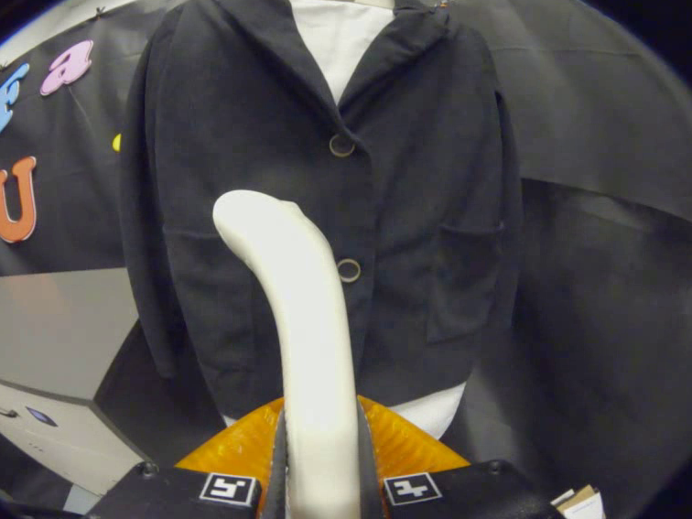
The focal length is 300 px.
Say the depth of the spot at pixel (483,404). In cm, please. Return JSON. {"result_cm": 67.4}
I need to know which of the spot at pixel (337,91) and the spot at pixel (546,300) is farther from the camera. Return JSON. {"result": "spot at pixel (546,300)"}
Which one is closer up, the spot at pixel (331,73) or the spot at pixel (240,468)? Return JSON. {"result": "spot at pixel (240,468)"}
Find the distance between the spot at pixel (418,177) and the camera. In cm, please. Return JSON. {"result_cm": 26.6}
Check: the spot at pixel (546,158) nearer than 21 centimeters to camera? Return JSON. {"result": false}
